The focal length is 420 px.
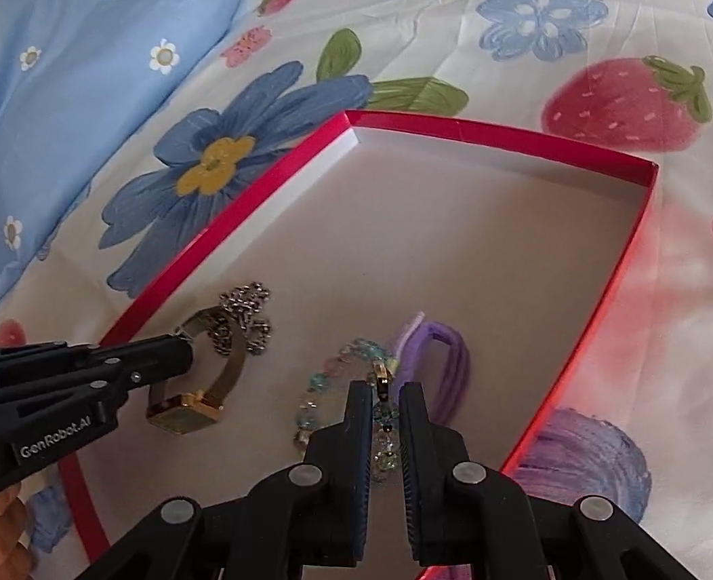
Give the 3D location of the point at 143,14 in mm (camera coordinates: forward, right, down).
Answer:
(449, -316, -395)

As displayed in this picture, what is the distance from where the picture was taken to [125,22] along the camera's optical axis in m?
0.451

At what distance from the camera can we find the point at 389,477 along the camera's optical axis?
13.7 cm

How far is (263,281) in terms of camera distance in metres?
0.235

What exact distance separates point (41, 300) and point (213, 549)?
16.69 inches

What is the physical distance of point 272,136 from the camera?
1.083 feet

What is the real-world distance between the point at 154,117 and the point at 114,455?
0.452m

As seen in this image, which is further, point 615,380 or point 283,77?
point 283,77

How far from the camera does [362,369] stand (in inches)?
6.57

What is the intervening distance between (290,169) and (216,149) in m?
0.141

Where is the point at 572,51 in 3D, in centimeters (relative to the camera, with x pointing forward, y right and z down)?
(25.0, 16.3, -18.3)

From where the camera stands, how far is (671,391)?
0.114 metres

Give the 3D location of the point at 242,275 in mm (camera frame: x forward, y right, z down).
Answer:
(245, -68, -9)

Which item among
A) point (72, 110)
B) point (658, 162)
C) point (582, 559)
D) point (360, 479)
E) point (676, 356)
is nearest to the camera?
point (582, 559)

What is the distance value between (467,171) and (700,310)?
0.145 metres

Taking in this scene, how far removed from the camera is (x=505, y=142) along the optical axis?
20.4 cm

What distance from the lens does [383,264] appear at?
8.17 inches

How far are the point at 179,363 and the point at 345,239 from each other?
11.1 centimetres

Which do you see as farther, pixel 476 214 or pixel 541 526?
pixel 476 214

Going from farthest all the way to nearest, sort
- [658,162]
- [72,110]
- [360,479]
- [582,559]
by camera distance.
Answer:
[72,110] → [658,162] → [360,479] → [582,559]

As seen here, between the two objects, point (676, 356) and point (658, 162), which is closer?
point (676, 356)

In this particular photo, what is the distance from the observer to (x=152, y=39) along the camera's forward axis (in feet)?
1.500

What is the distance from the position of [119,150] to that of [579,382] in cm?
57.7
